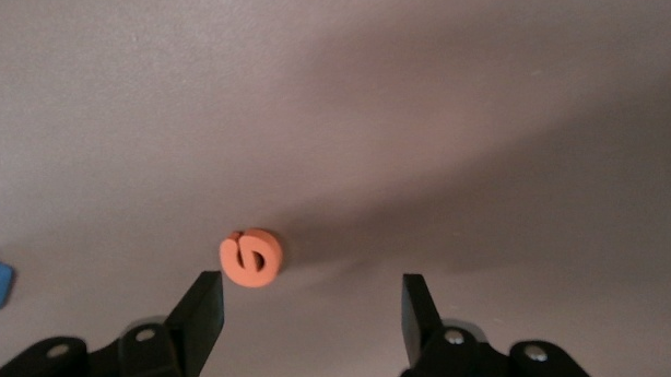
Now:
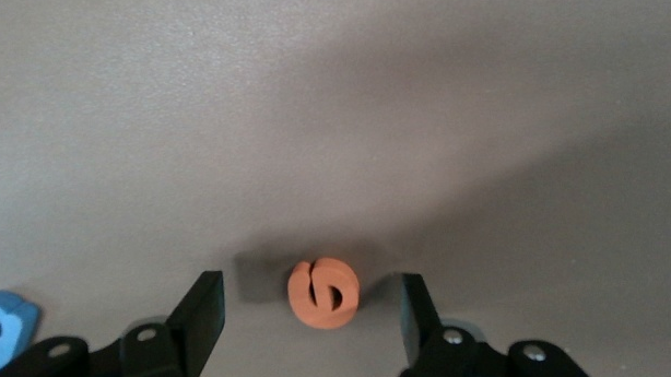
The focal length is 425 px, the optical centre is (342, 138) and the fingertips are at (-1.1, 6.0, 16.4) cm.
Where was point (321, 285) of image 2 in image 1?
[247, 251]
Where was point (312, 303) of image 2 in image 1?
[240, 266]
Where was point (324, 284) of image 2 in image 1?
[249, 250]
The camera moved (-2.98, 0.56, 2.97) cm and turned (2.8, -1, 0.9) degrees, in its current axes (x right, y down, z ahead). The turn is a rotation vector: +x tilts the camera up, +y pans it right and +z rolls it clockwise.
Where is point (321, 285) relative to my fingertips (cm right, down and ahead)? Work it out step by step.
Match in image 1: (247, 251)
Lens distortion: small
Corrected for the turn = (247, 251) rotated by (-2.8, 1, -0.9) degrees = (255, 275)
Shift in x = 255 - 321 = -66 px
Pixels from centre = 255 - 342 = -87 px
Depth = (focal length * move right - pixels from centre * move ahead) / shift = (425 * (-2.98) - (-87) * 2.97) / (-66) = (-1266.5 - (-258.39)) / (-66) = -1008.11 / (-66) = 15.3 cm
Right of the camera = (x - centre x) * depth / focal length = (321 - 342) * 15.3 / 425 = -0.8 cm
Down from the camera = (y - centre y) * depth / focal length = (285 - 138) * 15.3 / 425 = 5.3 cm
Offset = (right, down, depth) - fingertips = (-0.8, 5.3, 15.3) - (-1.1, 6.0, 16.4) = (0.3, -0.7, -1.1) cm
Between the fingers? yes
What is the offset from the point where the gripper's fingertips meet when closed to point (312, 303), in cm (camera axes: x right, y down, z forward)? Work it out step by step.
Match in image 1: (240, 266)
Lens distortion: small
Corrected for the turn = (240, 266) rotated by (-2.8, 1, -0.9) degrees = (248, 290)
Shift in x = 248 - 312 = -64 px
Pixels from centre = 248 - 342 = -94 px
Depth = (focal length * move right - pixels from centre * move ahead) / shift = (425 * (-2.98) - (-94) * 2.97) / (-64) = (-1266.5 - (-279.18)) / (-64) = -987.32 / (-64) = 15.4 cm
Right of the camera = (x - centre x) * depth / focal length = (312 - 342) * 15.4 / 425 = -1.1 cm
Down from the camera = (y - centre y) * depth / focal length = (303 - 138) * 15.4 / 425 = 6.0 cm
Offset = (right, down, depth) - fingertips = (-1.1, 6.0, 15.4) - (-1.1, 6.0, 16.4) = (0.0, 0.0, -1.0) cm
Between the fingers? yes
